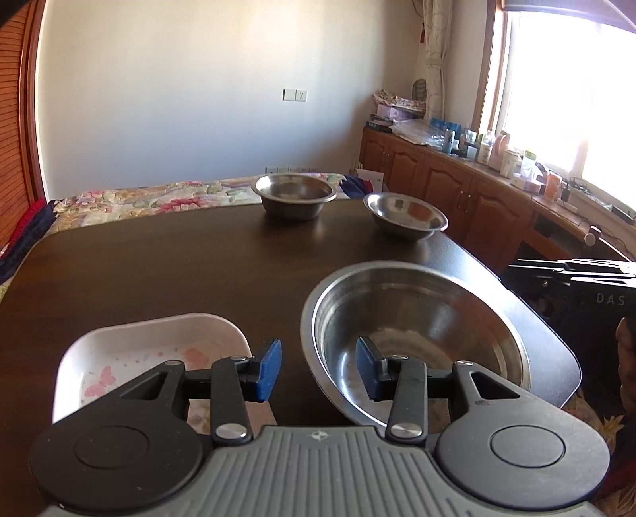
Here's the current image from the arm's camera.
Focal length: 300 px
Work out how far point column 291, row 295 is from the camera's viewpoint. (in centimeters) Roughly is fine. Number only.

29

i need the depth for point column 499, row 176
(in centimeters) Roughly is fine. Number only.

122

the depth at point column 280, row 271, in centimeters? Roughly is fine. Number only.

32

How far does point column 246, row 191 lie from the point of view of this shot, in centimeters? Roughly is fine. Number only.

120

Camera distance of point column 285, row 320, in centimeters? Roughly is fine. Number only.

26

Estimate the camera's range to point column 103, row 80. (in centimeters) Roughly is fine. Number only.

115

